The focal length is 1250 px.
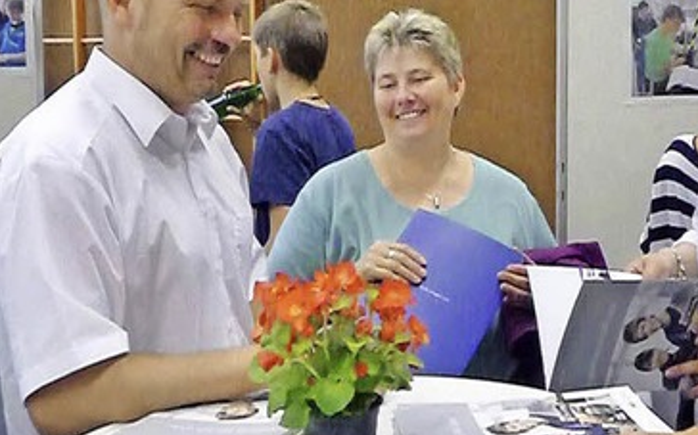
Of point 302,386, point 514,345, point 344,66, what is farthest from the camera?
point 344,66

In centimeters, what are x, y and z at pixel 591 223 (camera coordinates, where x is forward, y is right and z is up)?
(440, 86, -2)

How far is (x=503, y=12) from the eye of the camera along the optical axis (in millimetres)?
5494

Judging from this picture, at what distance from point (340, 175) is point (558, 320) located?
84 cm

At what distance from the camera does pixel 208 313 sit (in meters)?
1.84

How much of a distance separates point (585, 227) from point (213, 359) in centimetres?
291

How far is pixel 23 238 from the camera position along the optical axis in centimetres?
161

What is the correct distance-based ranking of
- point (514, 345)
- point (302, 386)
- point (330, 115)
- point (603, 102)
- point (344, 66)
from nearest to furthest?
point (302, 386) → point (514, 345) → point (330, 115) → point (603, 102) → point (344, 66)

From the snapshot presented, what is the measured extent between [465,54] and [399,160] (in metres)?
3.00

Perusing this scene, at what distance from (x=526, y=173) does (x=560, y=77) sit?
3.94ft

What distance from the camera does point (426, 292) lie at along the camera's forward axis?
7.29 ft

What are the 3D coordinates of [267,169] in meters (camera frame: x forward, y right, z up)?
(3.57, -0.23, 0.14)

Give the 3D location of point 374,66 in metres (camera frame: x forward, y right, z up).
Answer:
(2.75, 0.06, 0.33)

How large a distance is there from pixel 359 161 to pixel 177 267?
35.7 inches

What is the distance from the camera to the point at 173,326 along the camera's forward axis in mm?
1804

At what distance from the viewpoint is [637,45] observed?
4408 mm

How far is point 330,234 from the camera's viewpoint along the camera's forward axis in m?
2.57

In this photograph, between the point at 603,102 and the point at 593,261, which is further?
the point at 603,102

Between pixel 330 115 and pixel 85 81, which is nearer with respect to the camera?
pixel 85 81

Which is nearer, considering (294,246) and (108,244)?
(108,244)

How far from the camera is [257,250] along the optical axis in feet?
7.21

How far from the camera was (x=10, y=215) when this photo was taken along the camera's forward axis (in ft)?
5.36

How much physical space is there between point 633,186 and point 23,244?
10.4ft
